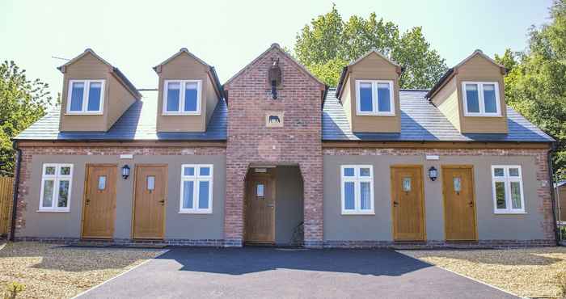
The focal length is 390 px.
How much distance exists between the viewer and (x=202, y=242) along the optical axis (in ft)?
38.6

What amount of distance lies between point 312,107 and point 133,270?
7132 millimetres

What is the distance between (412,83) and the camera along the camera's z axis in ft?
115

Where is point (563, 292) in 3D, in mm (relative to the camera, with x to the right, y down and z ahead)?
(4231, 2155, 5832)

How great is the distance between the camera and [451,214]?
12.0 meters

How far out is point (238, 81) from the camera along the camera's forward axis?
12.5 meters

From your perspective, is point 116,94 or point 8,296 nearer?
point 8,296

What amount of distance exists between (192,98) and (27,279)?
750cm

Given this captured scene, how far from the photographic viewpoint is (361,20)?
121 feet

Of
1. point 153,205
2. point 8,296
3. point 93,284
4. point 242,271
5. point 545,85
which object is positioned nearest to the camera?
point 8,296

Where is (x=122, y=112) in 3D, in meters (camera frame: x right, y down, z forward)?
(-5.82, -1.33, 14.00)

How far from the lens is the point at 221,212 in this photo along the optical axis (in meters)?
11.9

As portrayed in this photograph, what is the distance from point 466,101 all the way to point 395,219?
480 centimetres

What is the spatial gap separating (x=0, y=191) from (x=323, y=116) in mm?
11178

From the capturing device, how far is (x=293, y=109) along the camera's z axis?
1234 centimetres

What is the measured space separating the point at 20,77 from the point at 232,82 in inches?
1086

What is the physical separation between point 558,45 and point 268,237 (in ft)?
73.9

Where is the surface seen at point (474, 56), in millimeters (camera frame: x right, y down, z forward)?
(6527, -3187, 13180)

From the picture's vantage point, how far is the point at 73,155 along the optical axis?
12367 millimetres

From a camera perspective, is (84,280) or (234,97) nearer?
(84,280)

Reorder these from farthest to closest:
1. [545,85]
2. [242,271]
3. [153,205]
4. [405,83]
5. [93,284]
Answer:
[405,83], [545,85], [153,205], [242,271], [93,284]

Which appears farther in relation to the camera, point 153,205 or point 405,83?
point 405,83

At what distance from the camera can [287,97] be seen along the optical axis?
1241 cm
